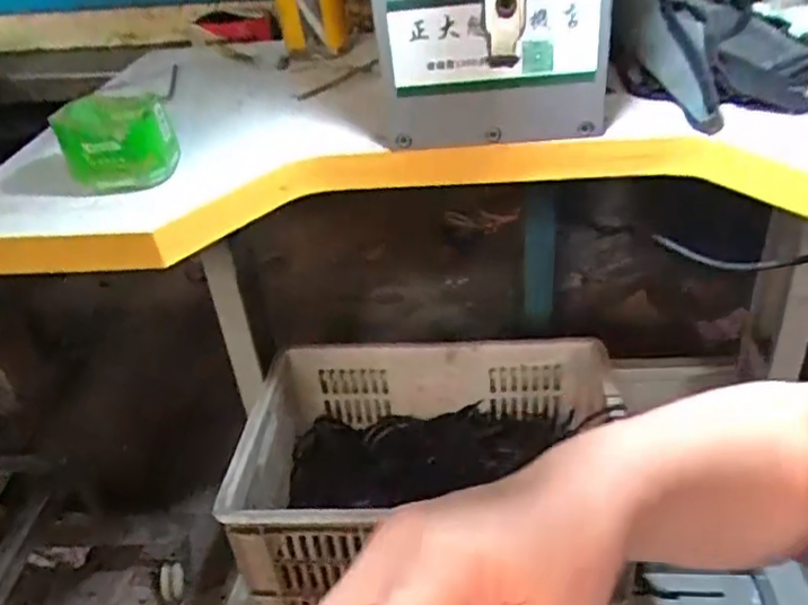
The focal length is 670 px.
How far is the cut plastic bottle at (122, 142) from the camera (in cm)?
60.4
